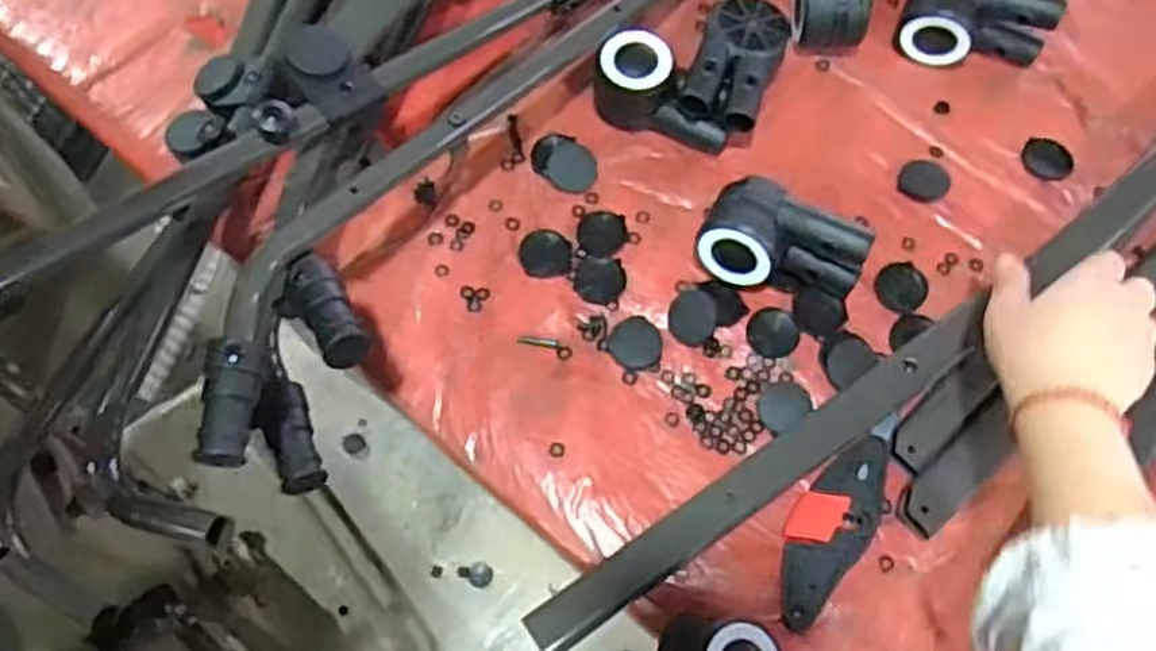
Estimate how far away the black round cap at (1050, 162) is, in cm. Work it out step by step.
Edge pixels: (1020, 159), (1073, 159)
True size: about 3.8 cm
Size in the image = 1073 - 1020 = 53 px
Focal length: about 880 px
Distance = focal length * true size / size in the image = 880 * 3.8 / 53 = 63.1 cm
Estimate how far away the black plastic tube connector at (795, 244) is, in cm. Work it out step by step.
Edge pixels: (708, 212), (855, 285)
True size: about 10.6 cm
Size in the image = sqrt((855 - 708)^2 + (285 - 212)^2) = 164 px
Distance = focal length * true size / size in the image = 880 * 10.6 / 164 = 56.9 cm
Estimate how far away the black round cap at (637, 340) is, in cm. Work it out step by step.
Edge pixels: (605, 343), (662, 343)
True size: about 3.8 cm
Size in the image = 662 - 605 = 57 px
Distance = focal length * true size / size in the image = 880 * 3.8 / 57 = 58.7 cm
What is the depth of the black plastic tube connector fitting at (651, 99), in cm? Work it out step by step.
Edge pixels: (603, 44), (721, 151)
True size: about 11.2 cm
Size in the image = sqrt((721 - 603)^2 + (151 - 44)^2) = 159 px
Distance = focal length * true size / size in the image = 880 * 11.2 / 159 = 62.0 cm
